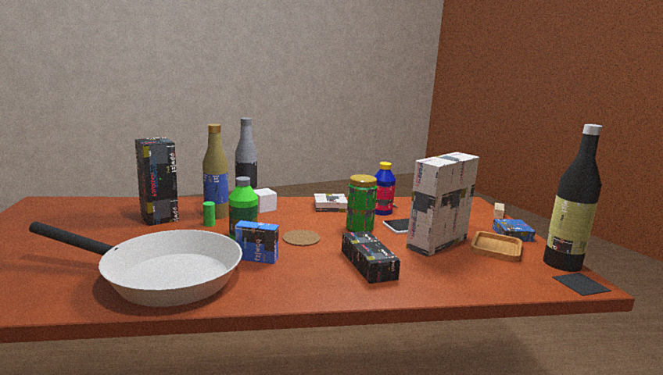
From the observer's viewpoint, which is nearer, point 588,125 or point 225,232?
point 588,125

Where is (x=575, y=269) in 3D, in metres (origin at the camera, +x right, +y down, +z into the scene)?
(0.507, 0.172, 0.912)

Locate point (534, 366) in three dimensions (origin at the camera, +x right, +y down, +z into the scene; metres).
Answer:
(0.743, 0.654, 1.602)

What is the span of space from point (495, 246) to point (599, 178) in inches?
10.23

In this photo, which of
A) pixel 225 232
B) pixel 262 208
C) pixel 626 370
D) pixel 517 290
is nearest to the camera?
pixel 517 290

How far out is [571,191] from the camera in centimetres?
87.4

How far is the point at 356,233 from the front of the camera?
3.071 ft

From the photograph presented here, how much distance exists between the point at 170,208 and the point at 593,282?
929mm

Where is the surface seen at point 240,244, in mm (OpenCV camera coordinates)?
(-182, 115, 873)

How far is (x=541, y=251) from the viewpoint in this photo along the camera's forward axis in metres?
1.00

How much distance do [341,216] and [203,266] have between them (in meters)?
0.42

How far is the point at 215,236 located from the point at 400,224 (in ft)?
1.51

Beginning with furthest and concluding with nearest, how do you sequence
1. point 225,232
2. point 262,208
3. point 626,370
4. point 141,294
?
point 626,370, point 262,208, point 225,232, point 141,294

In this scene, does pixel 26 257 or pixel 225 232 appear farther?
pixel 225 232

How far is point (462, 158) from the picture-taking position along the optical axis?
973 mm

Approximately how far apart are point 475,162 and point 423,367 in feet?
2.96

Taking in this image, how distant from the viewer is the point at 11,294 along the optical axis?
0.72m

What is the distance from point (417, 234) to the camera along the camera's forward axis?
37.50 inches

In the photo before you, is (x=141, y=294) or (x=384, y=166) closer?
(x=141, y=294)

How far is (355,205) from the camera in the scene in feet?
3.37

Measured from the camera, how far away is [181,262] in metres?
0.85

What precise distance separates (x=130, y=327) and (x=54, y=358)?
3.661 ft

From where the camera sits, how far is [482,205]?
4.284 feet
